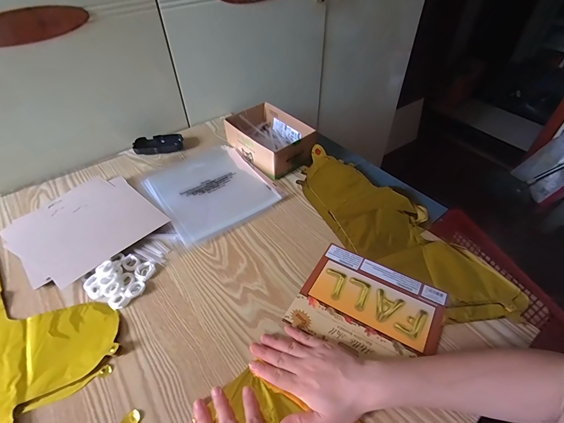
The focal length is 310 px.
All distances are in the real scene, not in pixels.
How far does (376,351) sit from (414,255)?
7.76 inches

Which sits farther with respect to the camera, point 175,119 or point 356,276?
point 175,119

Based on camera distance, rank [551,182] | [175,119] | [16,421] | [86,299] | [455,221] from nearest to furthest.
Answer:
[16,421] < [86,299] < [175,119] < [455,221] < [551,182]

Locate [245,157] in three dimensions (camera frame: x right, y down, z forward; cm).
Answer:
(-8.2, -12.3, 70.4)

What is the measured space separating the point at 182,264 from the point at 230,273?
85mm

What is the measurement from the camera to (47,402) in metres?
0.372

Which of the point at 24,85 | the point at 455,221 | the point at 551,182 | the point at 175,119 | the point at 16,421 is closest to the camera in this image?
the point at 16,421

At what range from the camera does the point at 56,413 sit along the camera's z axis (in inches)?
14.35

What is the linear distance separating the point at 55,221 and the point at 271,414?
501 millimetres

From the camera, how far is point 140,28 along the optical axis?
703mm

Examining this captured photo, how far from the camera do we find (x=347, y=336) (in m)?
0.424

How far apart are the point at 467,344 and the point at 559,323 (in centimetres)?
56.4

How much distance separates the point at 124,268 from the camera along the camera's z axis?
0.502 meters

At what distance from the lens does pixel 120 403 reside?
1.220 feet

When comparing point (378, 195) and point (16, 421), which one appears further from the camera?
point (378, 195)

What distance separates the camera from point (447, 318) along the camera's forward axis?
444mm

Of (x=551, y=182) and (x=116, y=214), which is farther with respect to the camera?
(x=551, y=182)

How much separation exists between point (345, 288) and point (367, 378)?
0.148m

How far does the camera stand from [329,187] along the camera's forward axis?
646 millimetres

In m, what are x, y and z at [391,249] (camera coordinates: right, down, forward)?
(0.194, 0.068, 0.545)

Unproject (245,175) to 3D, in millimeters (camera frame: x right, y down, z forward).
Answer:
(-78, -77, 659)

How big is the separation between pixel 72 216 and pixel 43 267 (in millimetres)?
113

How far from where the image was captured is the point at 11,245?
1.734 feet
